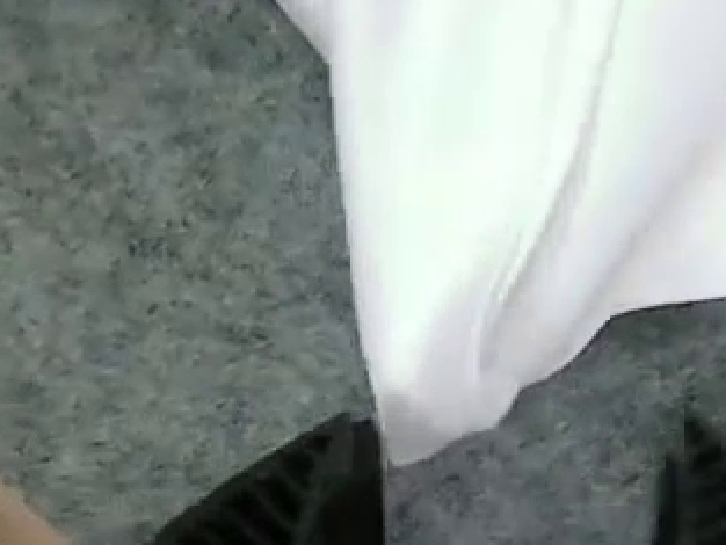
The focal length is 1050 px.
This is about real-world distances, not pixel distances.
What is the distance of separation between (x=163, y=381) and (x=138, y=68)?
5.1cm

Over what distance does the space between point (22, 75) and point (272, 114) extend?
0.118 feet

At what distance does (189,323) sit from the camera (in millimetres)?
171

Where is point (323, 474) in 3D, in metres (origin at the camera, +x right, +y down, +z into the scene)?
(-0.004, 0.023, 0.120)

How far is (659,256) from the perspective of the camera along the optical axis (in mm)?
148

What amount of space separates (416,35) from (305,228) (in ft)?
0.13

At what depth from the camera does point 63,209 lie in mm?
166

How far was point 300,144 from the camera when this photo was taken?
6.30 inches

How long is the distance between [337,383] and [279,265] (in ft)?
0.07

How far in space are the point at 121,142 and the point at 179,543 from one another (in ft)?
0.24

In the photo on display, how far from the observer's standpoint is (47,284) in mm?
170

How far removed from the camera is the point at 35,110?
0.526ft

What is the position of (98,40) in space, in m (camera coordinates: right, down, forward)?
(-0.038, -0.033, 0.156)

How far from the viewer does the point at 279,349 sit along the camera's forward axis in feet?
0.56

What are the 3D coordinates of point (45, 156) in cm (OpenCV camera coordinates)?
(-4.7, -1.7, 16.3)

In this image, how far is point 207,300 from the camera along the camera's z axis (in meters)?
0.17

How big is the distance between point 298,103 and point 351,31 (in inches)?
0.89

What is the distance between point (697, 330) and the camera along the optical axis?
6.61 inches
